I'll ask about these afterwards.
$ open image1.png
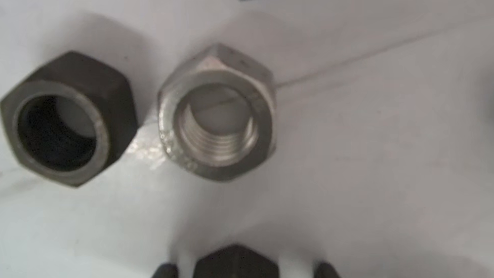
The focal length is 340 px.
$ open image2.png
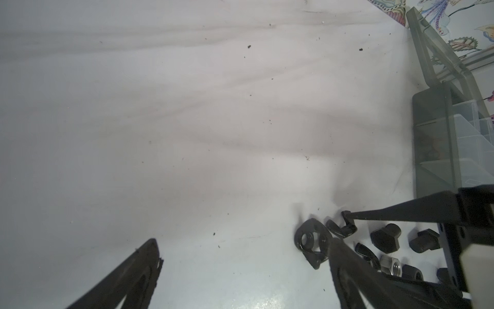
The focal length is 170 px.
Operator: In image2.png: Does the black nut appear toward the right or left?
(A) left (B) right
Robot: (B) right
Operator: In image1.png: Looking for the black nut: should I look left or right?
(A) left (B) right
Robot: (A) left
